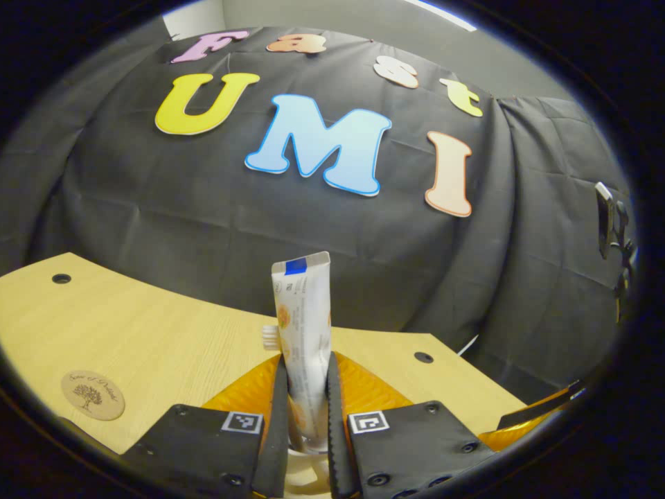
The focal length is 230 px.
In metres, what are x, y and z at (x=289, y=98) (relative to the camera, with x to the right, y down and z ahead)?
(-0.129, -0.588, 0.584)

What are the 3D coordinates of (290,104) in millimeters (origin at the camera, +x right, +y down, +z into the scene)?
(-126, -558, 588)

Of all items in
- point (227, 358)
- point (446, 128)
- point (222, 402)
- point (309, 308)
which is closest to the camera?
point (222, 402)

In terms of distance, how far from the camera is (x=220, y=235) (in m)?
0.59

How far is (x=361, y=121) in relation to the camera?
2.117 feet

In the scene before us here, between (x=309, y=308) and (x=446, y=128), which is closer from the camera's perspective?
(x=309, y=308)

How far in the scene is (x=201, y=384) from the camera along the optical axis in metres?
0.22

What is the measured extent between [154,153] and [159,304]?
1.856ft

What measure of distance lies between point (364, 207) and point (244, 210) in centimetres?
36.5

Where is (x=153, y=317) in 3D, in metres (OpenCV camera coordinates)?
(-0.352, 0.152, 0.314)

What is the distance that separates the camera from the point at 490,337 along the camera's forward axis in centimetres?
70.9

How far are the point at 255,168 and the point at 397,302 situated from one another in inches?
26.36

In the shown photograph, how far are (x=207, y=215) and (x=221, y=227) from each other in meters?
0.06

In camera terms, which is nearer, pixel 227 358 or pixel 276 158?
pixel 227 358

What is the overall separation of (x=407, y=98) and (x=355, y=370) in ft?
3.30

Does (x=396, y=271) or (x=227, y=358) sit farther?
(x=396, y=271)

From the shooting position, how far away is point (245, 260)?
620 millimetres

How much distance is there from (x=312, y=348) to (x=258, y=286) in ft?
1.89

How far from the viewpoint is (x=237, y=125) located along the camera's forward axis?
0.56 metres

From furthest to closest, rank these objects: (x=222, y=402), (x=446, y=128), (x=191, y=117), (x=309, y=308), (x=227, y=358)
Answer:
(x=446, y=128) → (x=191, y=117) → (x=227, y=358) → (x=309, y=308) → (x=222, y=402)

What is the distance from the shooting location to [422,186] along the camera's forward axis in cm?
69.8

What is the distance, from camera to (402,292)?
71.1 cm

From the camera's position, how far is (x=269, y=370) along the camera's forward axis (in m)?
0.11
